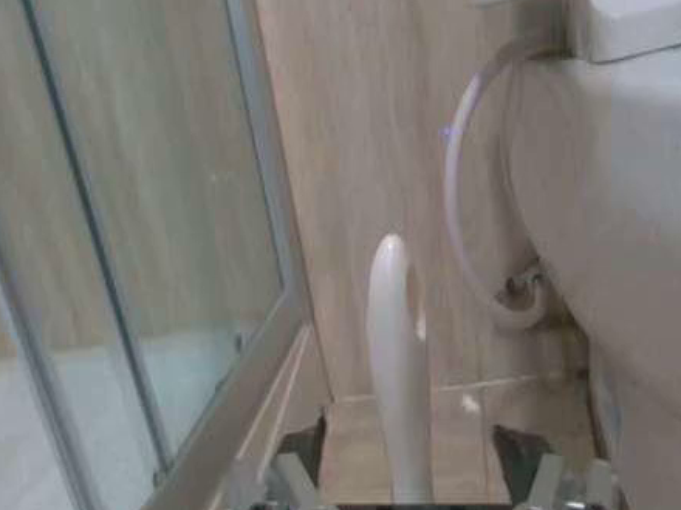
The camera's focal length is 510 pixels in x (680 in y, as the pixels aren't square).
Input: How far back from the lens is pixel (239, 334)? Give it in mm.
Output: 699 millimeters
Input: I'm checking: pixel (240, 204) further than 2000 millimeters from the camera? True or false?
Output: false
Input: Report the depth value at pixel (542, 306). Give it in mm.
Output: 696 millimeters
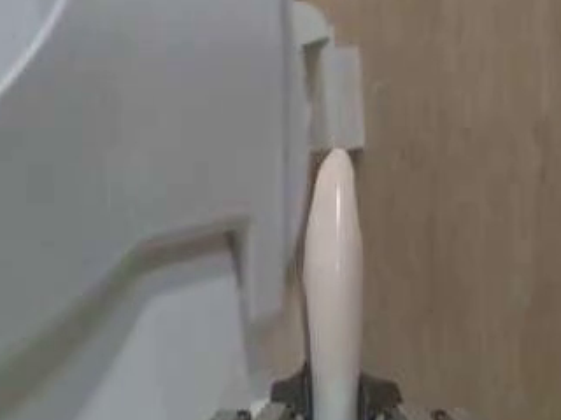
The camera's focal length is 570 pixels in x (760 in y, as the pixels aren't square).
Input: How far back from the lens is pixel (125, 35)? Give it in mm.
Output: 233 millimeters
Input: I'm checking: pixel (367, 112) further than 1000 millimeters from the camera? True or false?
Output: false
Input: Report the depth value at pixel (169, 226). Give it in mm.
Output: 254 millimeters
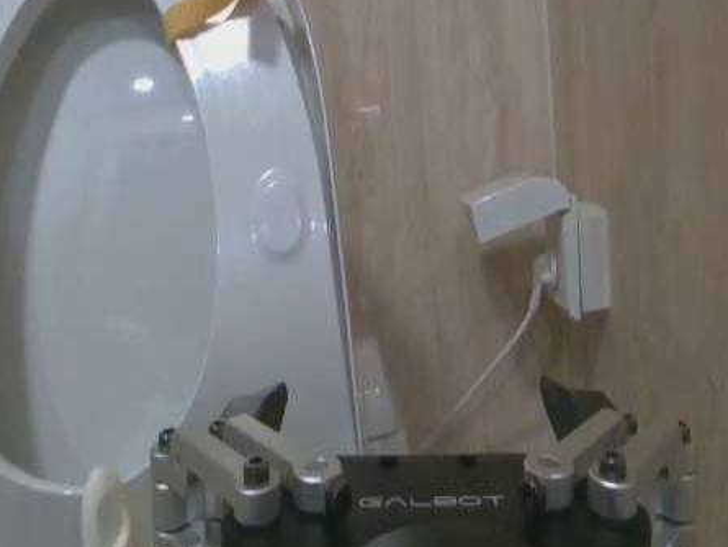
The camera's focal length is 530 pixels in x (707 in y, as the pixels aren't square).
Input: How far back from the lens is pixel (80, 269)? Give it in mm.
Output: 439 millimeters
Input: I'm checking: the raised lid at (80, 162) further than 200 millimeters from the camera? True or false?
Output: true
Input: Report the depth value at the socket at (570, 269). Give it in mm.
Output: 595 millimeters
